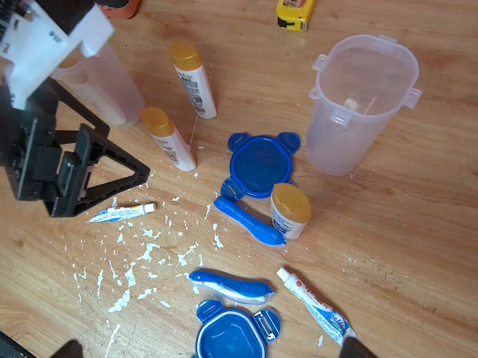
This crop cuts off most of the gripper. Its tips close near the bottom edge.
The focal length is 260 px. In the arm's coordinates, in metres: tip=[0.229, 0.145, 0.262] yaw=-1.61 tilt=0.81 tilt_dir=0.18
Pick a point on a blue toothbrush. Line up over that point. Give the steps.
Blue toothbrush: at (249, 219)
Where the gripper would land: (258, 314)
Error right in the picture ≈ -0.005 m
Error up in the picture ≈ 0.107 m
Picture right, in the arm's axes = (cos(yaw), sin(yaw)) = (cos(-1.61), sin(-1.61)) = (-0.039, -0.999)
Picture up, in the arm's axes = (-sin(yaw), cos(yaw)) = (0.999, -0.039)
Move = error right × picture right + error up × picture up = -0.005 × (-0.039, -0.999) + 0.107 × (0.999, -0.039) = (0.107, 0.001) m
Goal = tip + move = (0.229, 0.145) + (0.107, 0.001) = (0.336, 0.146) m
Distance to move = √(0.107² + 0.001²) = 0.107 m
Lined up before moving (within 0.02 m)? 0.107 ≥ 0.02, so no
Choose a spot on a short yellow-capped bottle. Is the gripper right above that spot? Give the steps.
Short yellow-capped bottle: at (290, 212)
Where the gripper would land: (258, 314)
Error right in the picture ≈ 0.039 m
Error up in the picture ≈ 0.086 m
Picture right, in the arm's axes = (cos(yaw), sin(yaw)) = (cos(-1.61), sin(-1.61)) = (-0.039, -0.999)
Picture up, in the arm's axes = (-sin(yaw), cos(yaw)) = (0.999, -0.039)
Move = error right × picture right + error up × picture up = 0.039 × (-0.039, -0.999) + 0.086 × (0.999, -0.039) = (0.084, -0.042) m
Goal = tip + move = (0.229, 0.145) + (0.084, -0.042) = (0.313, 0.103) m
Distance to move = √(0.084² + (-0.042)²) = 0.094 m
Lined up (within 0.02 m)? 0.094 ≥ 0.02, so no
